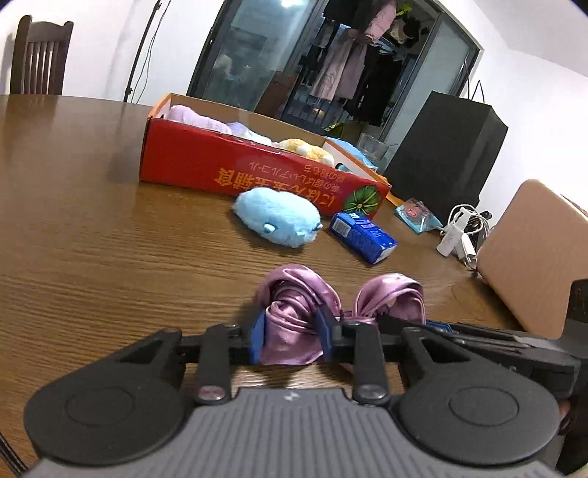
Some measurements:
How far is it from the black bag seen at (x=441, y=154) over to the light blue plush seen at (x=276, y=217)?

roughly 522 millimetres

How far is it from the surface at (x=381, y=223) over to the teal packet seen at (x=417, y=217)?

roughly 120 millimetres

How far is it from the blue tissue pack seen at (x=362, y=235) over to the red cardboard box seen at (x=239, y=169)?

roughly 154 millimetres

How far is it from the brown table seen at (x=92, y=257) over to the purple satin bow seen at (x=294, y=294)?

roughly 141 millimetres

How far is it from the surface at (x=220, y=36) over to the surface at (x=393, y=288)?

roughly 1963 millimetres

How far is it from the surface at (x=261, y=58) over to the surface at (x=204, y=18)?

roughly 547 millimetres

